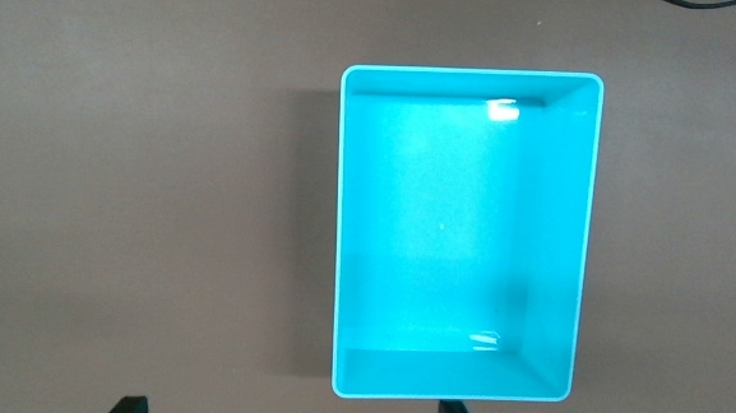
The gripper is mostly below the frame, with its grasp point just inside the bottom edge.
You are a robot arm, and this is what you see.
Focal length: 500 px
In the approach direction, what's the distance between the fingertips and the turquoise bin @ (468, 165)? Report lengths in cm.
Answer:
Around 39.1 centimetres to go.
How far left or right should I steer the arm to line up with the turquoise bin? Report lengths in cm.
Answer:
Best guess: 16.7 centimetres right.
In the robot's wrist image, does the tool tip move up or down to aim at the turquoise bin?
Answer:
Go up.
